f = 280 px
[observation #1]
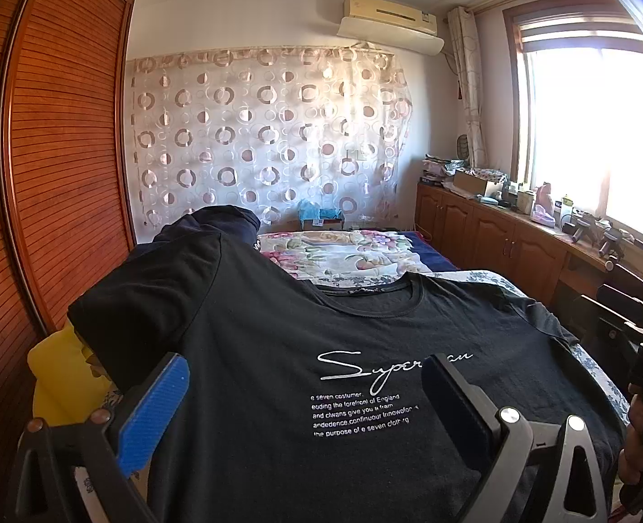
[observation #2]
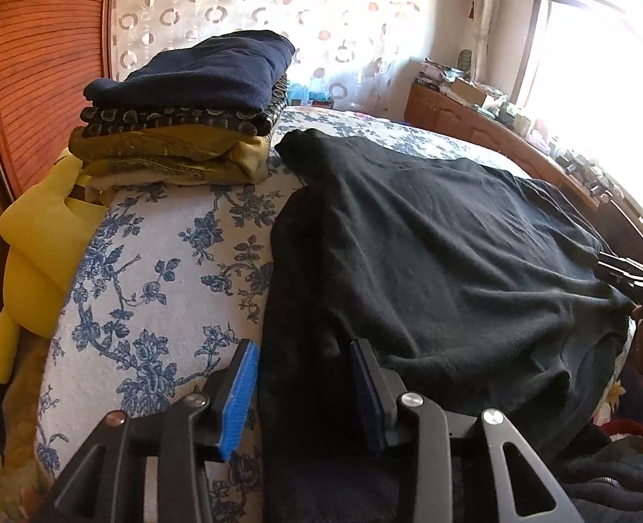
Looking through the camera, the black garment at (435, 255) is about 6.5 inches away.
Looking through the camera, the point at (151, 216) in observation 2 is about 6.9 inches away.
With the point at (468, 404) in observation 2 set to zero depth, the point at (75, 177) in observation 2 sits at 7.2 inches.
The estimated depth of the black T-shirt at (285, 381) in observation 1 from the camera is 9.7 inches.
